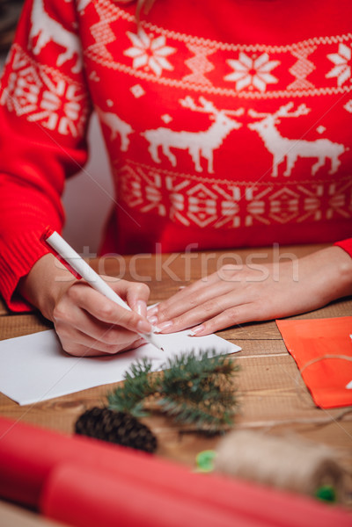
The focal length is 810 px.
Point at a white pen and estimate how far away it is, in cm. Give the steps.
Location: (85, 272)
Edge pixels: (44, 232), (161, 348)
Size in the image = √((161 − 44)² + (348 − 232)²) = 165 px
Physical size ≈ 15.1 cm
Distance from the camera = focal length × physical size ÷ size in the image = 810 × 15.1 ÷ 165 = 74.1 cm
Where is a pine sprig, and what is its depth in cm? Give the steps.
Location: (183, 390)
Edge pixels: (110, 393), (234, 390)
Size in the image = √((234 − 110)² + (393 − 390)²) = 124 px
Physical size ≈ 9.9 cm
Distance from the camera = focal length × physical size ÷ size in the image = 810 × 9.9 ÷ 124 = 64.7 cm
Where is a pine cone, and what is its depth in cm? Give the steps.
Location: (116, 429)
Edge pixels: (78, 417), (156, 441)
Size in the image = √((156 − 78)² + (441 − 417)²) = 82 px
Physical size ≈ 6.0 cm
Distance from the camera = focal length × physical size ÷ size in the image = 810 × 6.0 ÷ 82 = 59.3 cm
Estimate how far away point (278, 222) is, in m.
1.020
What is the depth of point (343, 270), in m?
0.848
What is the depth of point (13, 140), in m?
0.962
